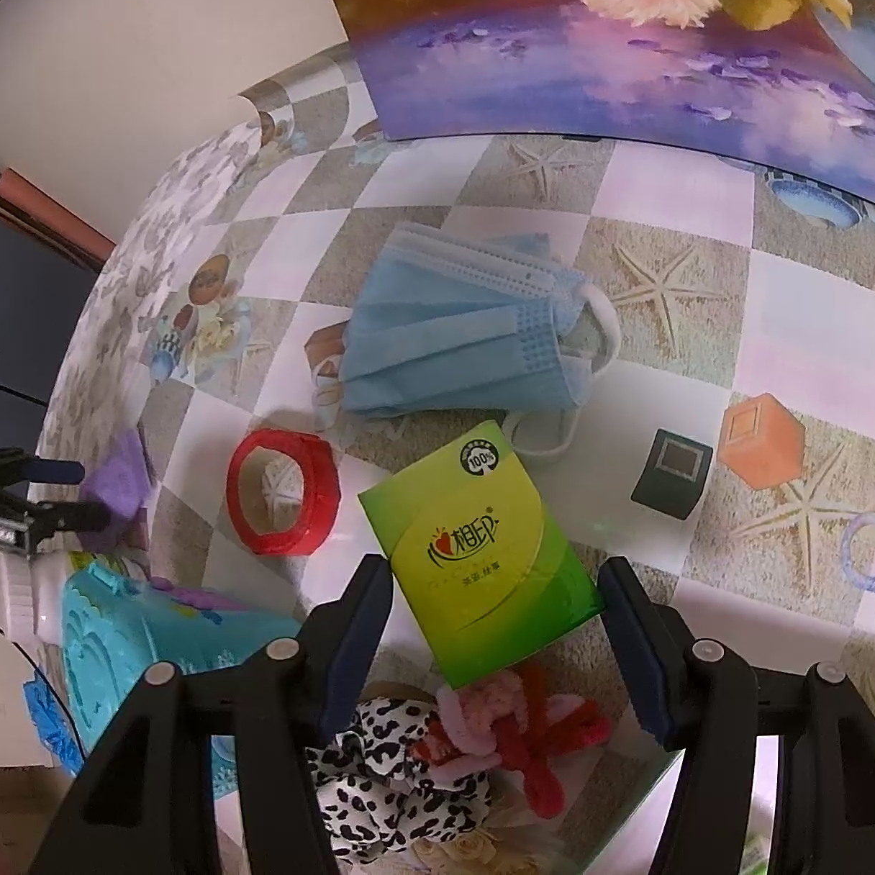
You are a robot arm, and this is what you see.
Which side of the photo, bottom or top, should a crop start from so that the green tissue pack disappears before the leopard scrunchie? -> top
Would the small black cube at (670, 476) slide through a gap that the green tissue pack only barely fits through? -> yes
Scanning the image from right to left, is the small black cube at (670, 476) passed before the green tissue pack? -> yes
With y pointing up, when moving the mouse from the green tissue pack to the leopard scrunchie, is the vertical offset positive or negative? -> negative
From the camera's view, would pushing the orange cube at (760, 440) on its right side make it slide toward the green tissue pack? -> yes
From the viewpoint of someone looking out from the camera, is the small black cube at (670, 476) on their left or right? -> right
